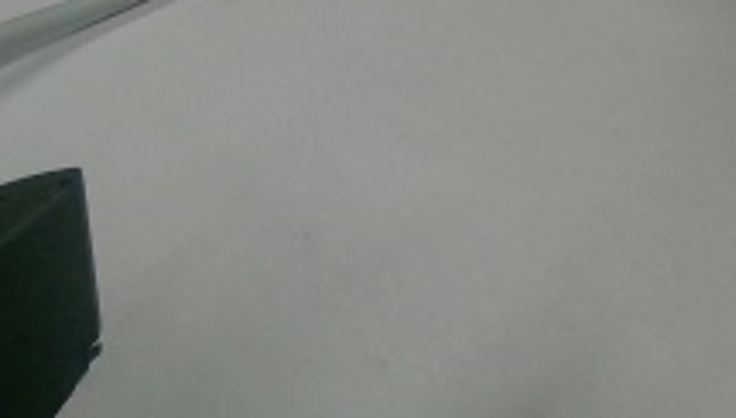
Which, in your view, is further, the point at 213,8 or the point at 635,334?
the point at 213,8

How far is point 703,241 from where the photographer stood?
22.1cm

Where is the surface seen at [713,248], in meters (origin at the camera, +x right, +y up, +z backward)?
(0.103, -0.012, -0.220)

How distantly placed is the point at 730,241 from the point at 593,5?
12.3 centimetres

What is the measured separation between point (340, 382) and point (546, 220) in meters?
0.080

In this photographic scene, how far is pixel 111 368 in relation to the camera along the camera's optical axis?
165mm

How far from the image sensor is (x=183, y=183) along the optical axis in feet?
0.661

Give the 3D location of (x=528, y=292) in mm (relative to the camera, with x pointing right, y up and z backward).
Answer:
(43, -22, -198)

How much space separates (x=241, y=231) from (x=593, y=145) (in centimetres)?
12.0

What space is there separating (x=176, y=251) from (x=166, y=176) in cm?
2.6

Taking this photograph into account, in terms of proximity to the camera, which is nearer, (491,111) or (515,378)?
(515,378)

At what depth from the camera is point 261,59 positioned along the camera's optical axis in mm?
241

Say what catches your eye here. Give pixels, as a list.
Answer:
- cable (90,8)

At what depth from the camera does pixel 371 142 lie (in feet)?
0.734

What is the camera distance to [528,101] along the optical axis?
0.822ft

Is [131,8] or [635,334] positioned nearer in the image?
[635,334]

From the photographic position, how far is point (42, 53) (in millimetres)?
225

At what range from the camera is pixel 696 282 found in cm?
21.0
